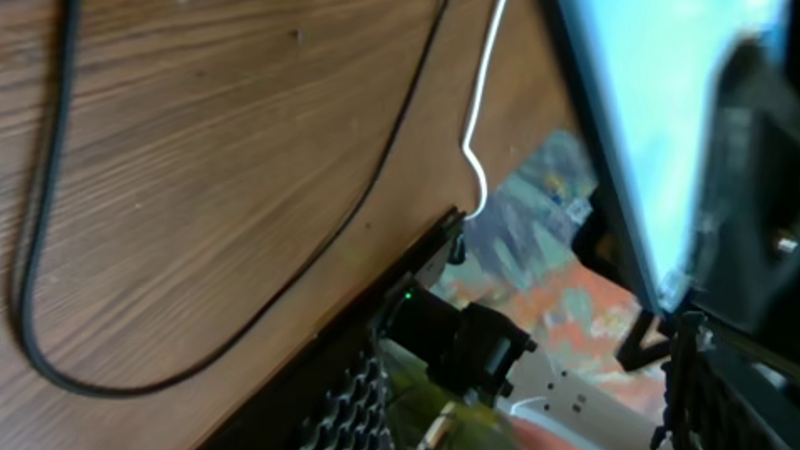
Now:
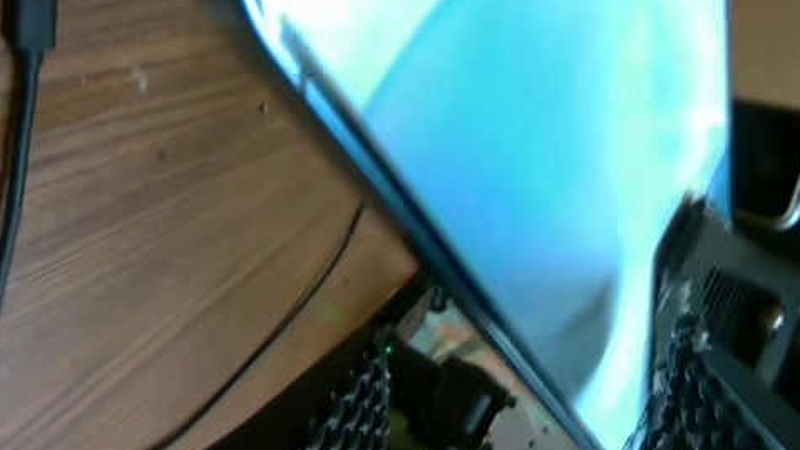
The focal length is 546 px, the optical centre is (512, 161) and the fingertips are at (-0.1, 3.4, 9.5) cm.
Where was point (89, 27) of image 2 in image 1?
out of view
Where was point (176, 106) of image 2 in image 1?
[214, 23]
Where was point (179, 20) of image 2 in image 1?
out of view
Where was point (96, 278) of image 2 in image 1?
[138, 194]
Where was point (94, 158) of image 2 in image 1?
[136, 70]
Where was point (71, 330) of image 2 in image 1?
[114, 244]
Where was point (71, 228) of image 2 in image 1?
[114, 140]
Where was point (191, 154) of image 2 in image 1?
[228, 77]
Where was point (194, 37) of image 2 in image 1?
out of view
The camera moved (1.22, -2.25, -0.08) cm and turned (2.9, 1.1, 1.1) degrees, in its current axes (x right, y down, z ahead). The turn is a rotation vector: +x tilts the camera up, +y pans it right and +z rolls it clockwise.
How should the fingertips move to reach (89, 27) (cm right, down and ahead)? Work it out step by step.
Match in image 1: out of view, so can't triangulate
Depth ≈ 19.8 cm
Right of the camera ≈ -15.6 cm
Down from the camera ≈ -4.9 cm
Offset = (right, down, depth) − fingertips = (-15.6, -4.9, 19.8) − (-0.1, 3.4, 9.5) = (-15.5, -8.3, 10.3) cm
Between the fingers? no
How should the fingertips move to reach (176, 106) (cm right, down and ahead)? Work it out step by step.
Match in image 1: (214, 23)
Lens distortion: small
Without the rotation = (214, 23) rotated by (-2.9, -1.1, -1.1) degrees = (201, 57)
Shift in y = 57 − 106 = -49 px
Pixels from centre = 57 − 161 = -104 px
Depth = (focal length × move down − pixels from centre × move ahead) ÷ shift = (546 × (-2.25) − (-104) × (-0.08)) ÷ (-49) = (-1228.5 − 8.32) ÷ (-49) = -1236.82 ÷ (-49) = 25.2 cm
Right of the camera = (x − centre x) × depth ÷ focal length = (176 − 512) × 25.2 ÷ 546 = -15.5 cm
Down from the camera = (y − centre y) × depth ÷ focal length = (106 − 161) × 25.2 ÷ 546 = -2.5 cm
Offset = (right, down, depth) − fingertips = (-15.5, -2.5, 25.2) − (-0.1, 3.4, 9.5) = (-15.4, -5.9, 15.7) cm
Between the fingers? no
